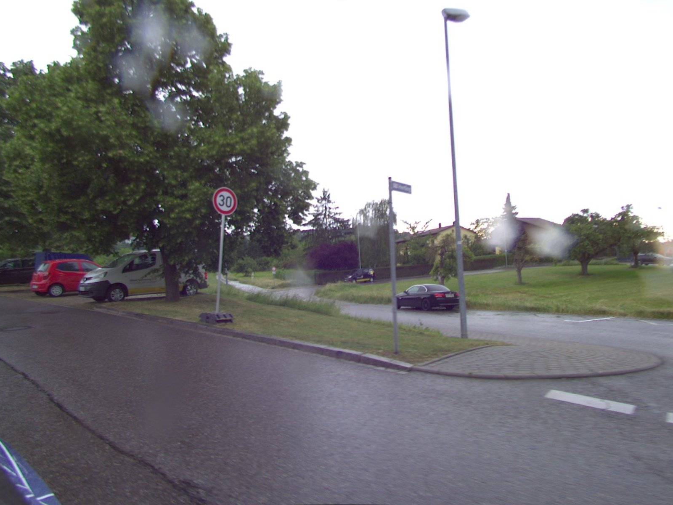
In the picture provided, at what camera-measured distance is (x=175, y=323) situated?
9441 mm

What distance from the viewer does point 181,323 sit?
961 cm

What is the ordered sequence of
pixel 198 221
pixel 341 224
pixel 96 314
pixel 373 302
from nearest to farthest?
pixel 198 221 → pixel 96 314 → pixel 373 302 → pixel 341 224

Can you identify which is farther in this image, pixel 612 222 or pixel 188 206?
pixel 612 222

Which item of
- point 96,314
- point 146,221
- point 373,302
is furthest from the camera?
point 373,302

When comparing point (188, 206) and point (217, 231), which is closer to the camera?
point (188, 206)

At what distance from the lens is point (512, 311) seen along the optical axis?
19412mm

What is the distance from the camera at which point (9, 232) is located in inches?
730

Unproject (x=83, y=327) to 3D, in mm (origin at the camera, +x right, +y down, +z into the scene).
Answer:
(-5913, 1693, 9903)

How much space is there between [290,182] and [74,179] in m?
5.93

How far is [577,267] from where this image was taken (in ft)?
181

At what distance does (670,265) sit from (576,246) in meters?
20.5

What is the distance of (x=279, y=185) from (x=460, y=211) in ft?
17.2

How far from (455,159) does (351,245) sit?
160 feet

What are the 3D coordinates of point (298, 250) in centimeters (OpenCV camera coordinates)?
(-130, -8, 1431)

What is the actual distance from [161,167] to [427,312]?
15.1 meters

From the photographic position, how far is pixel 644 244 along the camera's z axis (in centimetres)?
4825

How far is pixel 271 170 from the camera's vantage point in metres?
12.1

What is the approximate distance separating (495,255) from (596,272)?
2960 centimetres

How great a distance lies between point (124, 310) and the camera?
40.0 ft

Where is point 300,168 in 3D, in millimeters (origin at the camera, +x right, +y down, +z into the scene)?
(-1101, -2538, 13023)

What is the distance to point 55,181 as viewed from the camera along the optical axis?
436 inches

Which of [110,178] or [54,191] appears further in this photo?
[110,178]
